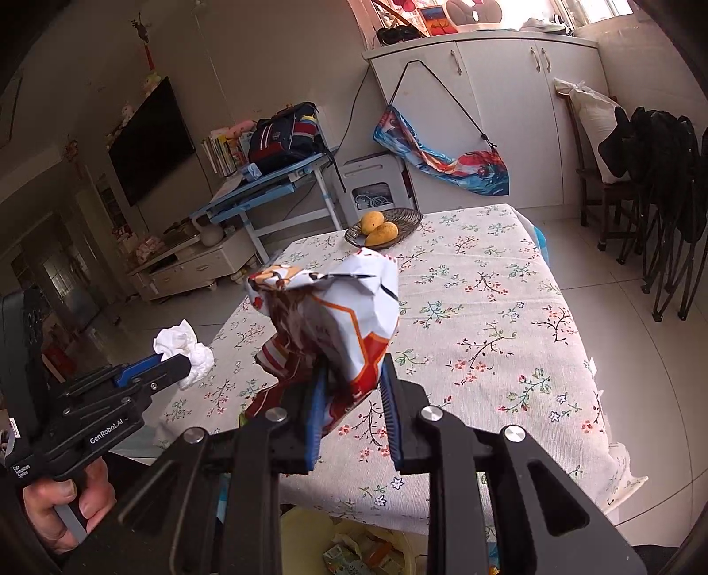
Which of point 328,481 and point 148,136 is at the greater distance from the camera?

point 148,136

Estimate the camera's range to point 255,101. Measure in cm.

126

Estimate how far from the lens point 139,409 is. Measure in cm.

11

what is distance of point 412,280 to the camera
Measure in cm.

36

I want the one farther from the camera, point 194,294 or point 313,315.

point 194,294

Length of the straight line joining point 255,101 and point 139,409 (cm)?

177

